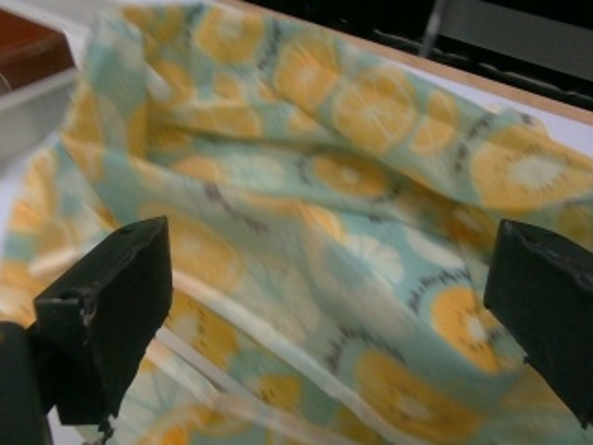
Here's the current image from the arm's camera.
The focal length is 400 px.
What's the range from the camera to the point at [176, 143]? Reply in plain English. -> Measured from the camera, the point at [176, 143] is 25.9cm away.
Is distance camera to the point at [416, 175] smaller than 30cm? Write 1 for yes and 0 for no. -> 1
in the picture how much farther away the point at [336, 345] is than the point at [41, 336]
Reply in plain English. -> The point at [336, 345] sits deeper in the scene than the point at [41, 336], by 9.2cm.
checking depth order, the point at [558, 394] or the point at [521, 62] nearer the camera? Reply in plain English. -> Comparing the point at [558, 394] with the point at [521, 62], the nearer to the camera is the point at [558, 394].
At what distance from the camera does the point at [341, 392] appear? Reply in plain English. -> The point at [341, 392] lies at roughly 14.9cm from the camera.
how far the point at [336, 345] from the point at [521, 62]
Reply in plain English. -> The direct distance between the point at [336, 345] and the point at [521, 62] works out to 178.6cm.
